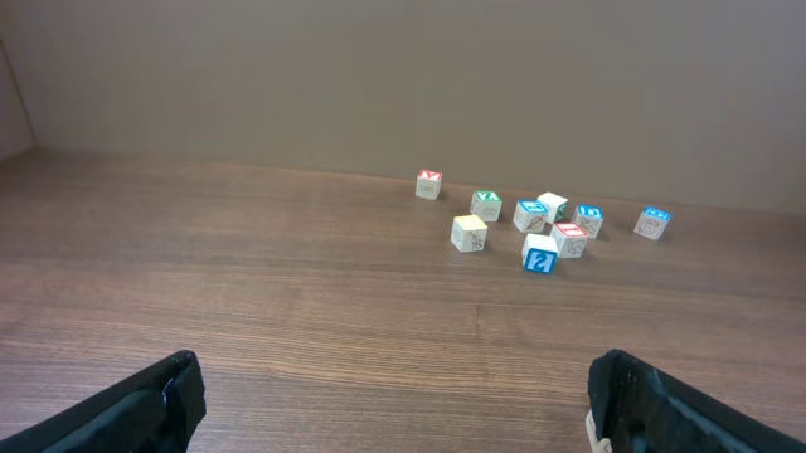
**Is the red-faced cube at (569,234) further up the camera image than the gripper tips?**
yes

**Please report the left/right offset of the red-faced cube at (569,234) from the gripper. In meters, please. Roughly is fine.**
right by 0.19 m

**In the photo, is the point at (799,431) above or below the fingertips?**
below

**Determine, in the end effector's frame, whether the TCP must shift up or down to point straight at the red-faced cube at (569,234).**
down

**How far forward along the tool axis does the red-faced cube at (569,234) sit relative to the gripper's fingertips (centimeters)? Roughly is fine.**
~34 cm

